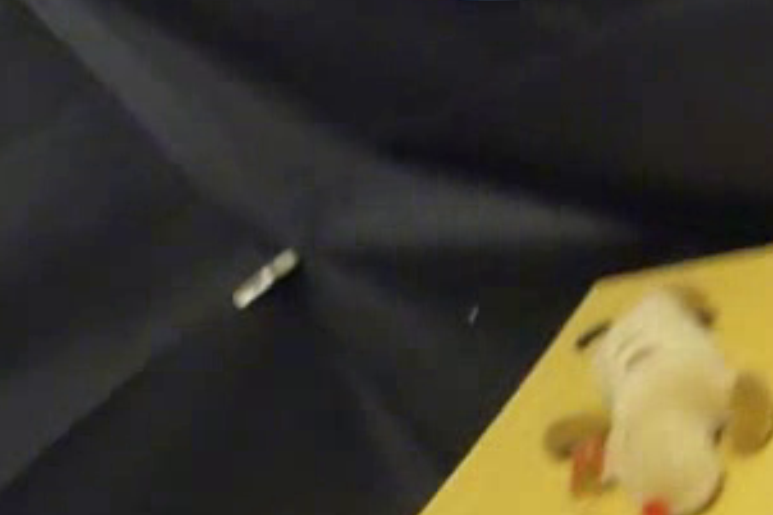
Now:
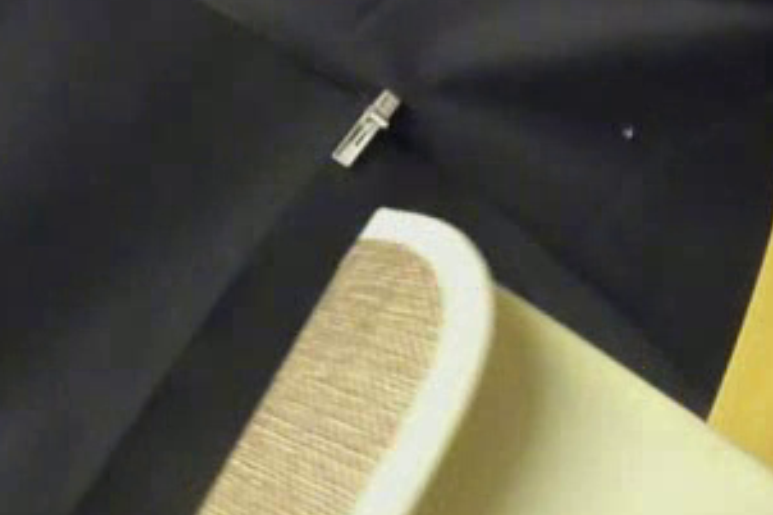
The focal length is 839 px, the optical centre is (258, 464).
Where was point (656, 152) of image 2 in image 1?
[491, 327]
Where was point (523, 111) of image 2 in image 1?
[393, 281]
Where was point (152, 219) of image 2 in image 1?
[87, 315]
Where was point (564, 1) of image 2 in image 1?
[439, 199]
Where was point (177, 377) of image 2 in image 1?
[72, 435]
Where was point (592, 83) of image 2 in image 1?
[449, 266]
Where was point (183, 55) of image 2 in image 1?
[147, 194]
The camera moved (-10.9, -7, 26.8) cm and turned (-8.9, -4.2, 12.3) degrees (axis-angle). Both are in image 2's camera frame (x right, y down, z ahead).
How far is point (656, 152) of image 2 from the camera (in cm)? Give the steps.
Same point in image 1: (491, 327)
Lens distortion: too large to triangulate
Depth by eye ≈ 81.8 cm
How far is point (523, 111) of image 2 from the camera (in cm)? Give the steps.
Same point in image 1: (393, 281)
Lens distortion: too large to triangulate
Depth by eye ≈ 83.9 cm
